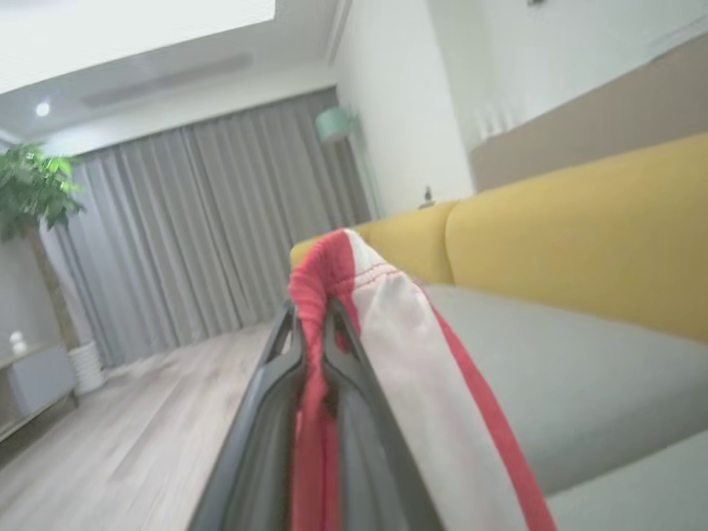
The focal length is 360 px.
Estimate the true distance between the potted plant at (18, 192) and the spot at pixel (111, 328).

Roughly 1.48 metres.

What's the distance to the spot at pixel (66, 237) from the camera position?

3.12 metres, roughly.

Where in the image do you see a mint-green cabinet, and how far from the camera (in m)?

This image doesn't seem to have a mint-green cabinet in it.

